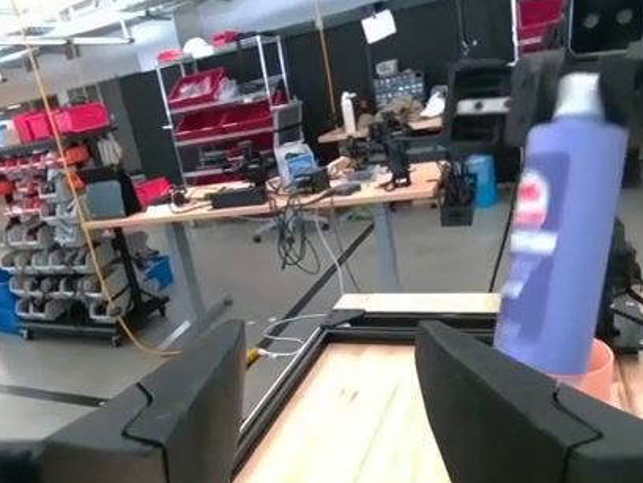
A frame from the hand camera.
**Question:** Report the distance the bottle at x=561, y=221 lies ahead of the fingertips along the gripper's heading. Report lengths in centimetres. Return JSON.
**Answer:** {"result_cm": 14.4}

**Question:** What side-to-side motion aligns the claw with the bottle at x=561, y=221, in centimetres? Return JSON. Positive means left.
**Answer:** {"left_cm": -12.4}

